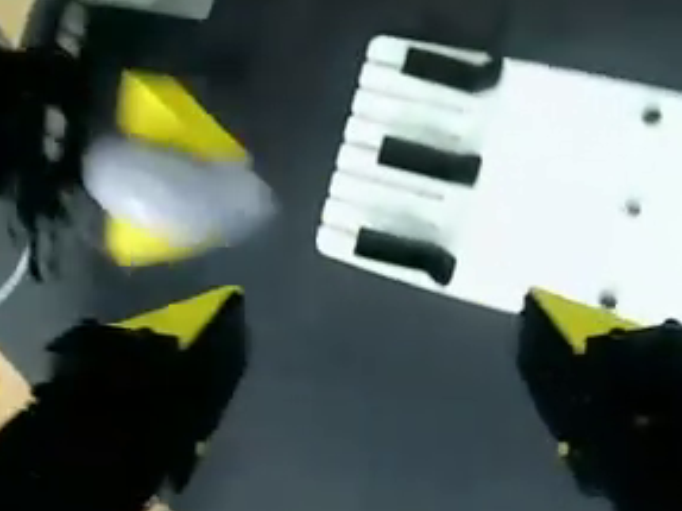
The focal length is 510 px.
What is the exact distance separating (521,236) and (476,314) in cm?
6.1

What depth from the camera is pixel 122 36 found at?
1.435 ft

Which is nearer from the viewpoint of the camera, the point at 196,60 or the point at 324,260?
the point at 324,260

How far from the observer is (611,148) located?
277 millimetres

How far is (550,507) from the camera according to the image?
12.51 inches

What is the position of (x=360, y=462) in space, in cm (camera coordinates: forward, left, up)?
(37.1, -1.0, -16.4)

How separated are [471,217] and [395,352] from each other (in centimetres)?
11.0

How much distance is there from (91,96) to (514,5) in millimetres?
273

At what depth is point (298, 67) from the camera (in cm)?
36.3

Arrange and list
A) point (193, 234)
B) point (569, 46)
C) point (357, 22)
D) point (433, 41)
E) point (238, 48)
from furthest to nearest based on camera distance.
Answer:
point (238, 48) > point (357, 22) > point (433, 41) > point (569, 46) > point (193, 234)

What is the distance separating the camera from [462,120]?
312mm

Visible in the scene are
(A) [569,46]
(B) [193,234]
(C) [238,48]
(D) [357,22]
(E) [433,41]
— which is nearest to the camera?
(B) [193,234]

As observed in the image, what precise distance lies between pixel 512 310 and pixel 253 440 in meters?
0.240

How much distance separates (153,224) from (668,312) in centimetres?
29.3

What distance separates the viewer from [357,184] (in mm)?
343

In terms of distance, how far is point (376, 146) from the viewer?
33.5 cm

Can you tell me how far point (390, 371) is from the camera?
0.353m

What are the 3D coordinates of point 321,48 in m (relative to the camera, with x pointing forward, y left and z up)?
(0.354, 0.016, 0.153)

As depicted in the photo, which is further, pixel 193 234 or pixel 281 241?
pixel 281 241

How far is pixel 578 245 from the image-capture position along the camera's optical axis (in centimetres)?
29.1

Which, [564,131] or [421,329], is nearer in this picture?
[564,131]

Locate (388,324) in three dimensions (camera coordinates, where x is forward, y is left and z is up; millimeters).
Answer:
(351, -32, -49)

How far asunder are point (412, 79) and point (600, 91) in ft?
0.417
